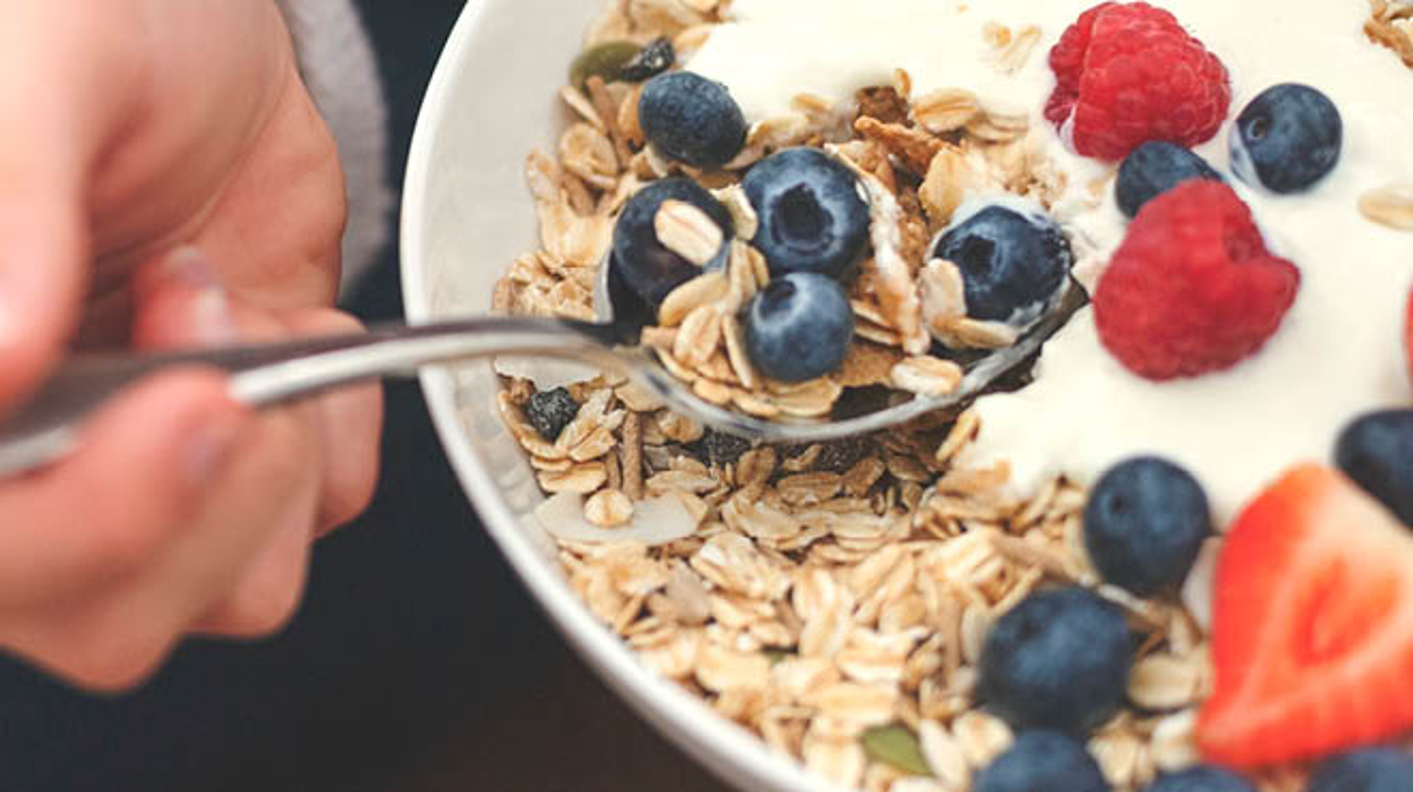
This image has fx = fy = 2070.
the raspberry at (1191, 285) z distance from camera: 20.0cm
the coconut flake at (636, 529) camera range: 22.2cm
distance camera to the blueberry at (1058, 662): 19.4cm
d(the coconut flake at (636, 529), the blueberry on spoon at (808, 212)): 3.8cm
